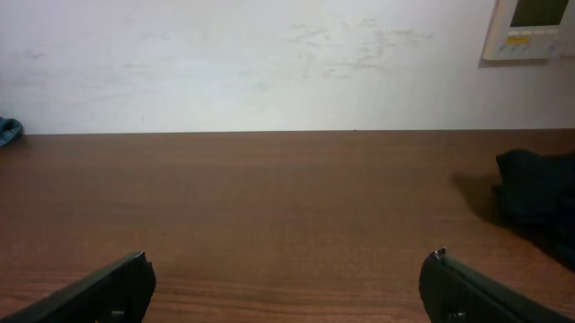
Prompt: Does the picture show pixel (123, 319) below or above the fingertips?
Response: In the picture, pixel (123, 319) is below the fingertips.

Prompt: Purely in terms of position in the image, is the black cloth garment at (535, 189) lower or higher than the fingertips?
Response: In the image, the black cloth garment at (535, 189) appears higher than the fingertips.

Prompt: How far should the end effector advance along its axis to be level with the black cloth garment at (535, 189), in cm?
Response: Roughly 21.1 cm.

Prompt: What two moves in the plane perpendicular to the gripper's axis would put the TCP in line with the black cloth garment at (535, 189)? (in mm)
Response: Shift 280 mm to the right and 93 mm down.

